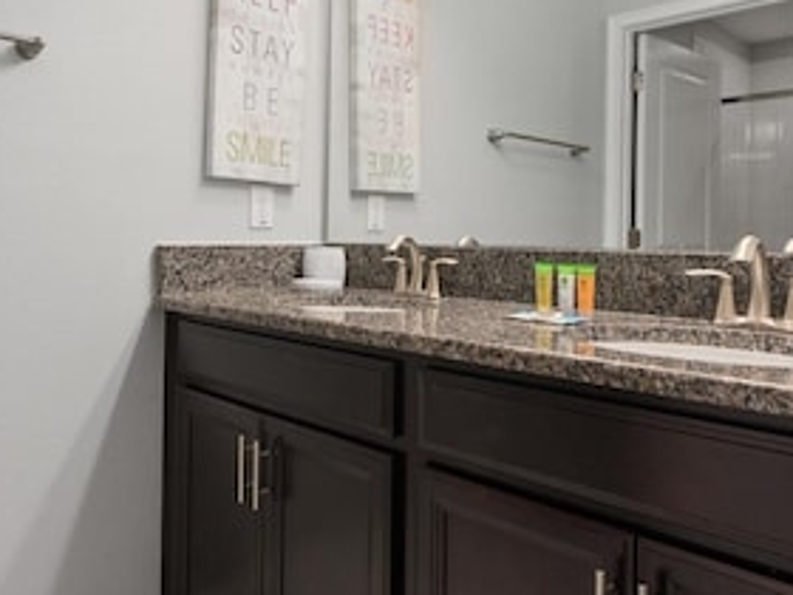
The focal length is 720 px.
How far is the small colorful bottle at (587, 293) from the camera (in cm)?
146.3
